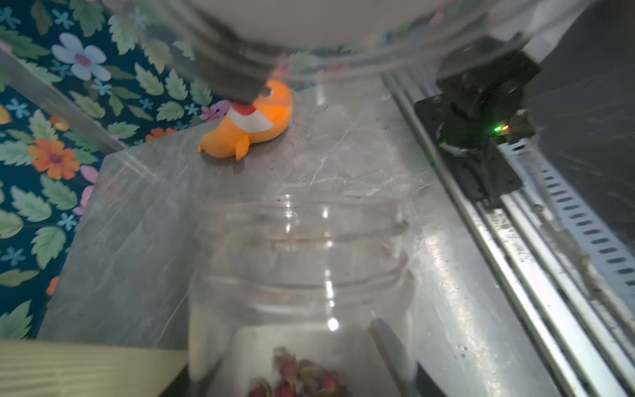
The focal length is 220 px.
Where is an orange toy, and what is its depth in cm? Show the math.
Pixel: (250, 124)
Edges: (205, 151), (291, 97)
Span in the image = sqrt((291 - 205)^2 + (151 - 97)^2) = 102 px
True span: about 20.5 cm
Depth = focal length * true span / span in the image = 220 * 20.5 / 102 = 44.2 cm
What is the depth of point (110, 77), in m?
0.48
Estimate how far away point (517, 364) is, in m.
0.23
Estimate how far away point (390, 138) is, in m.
0.41
